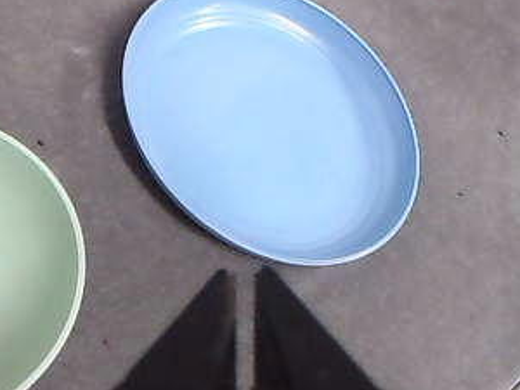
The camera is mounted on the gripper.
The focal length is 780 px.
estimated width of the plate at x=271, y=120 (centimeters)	20
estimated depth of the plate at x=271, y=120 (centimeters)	49
